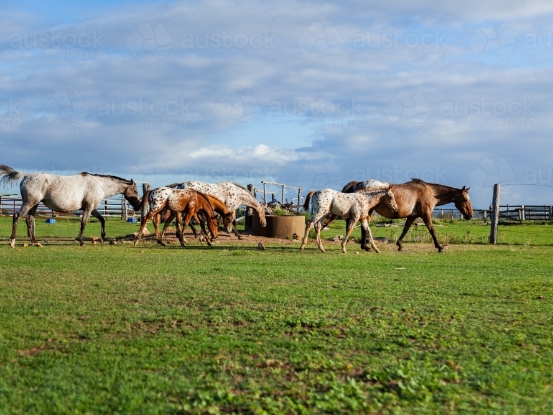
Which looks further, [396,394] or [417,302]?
[417,302]

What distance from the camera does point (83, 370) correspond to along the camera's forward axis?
4.84 metres

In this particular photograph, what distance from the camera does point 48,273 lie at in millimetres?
10953

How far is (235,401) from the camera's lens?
4150 millimetres

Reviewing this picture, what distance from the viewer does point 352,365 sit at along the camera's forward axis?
5039 millimetres

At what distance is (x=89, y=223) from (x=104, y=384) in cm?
2966

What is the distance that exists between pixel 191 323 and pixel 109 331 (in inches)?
32.9

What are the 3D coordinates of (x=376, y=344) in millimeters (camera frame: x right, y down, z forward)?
(884, 1216, 5803)

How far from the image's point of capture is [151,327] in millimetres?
6453

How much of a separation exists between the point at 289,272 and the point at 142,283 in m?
2.85

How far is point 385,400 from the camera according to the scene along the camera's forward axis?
14.0 ft

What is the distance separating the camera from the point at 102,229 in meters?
19.5

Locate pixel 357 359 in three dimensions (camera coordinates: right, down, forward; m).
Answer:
(0.66, 1.23, 5.29)

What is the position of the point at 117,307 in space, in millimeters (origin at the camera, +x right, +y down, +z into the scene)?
(-1842, 1159, 7574)

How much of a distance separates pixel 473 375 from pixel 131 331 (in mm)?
3160

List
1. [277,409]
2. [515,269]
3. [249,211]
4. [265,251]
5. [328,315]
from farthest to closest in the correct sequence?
[249,211] → [265,251] → [515,269] → [328,315] → [277,409]

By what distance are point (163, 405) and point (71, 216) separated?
41.8 meters

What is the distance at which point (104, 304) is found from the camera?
25.5 feet

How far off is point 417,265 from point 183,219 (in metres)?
8.97

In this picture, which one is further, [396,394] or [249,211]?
[249,211]

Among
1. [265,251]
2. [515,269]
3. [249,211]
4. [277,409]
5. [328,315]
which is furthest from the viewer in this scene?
[249,211]

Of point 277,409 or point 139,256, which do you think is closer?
point 277,409

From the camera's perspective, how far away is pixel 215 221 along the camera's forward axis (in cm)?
2059
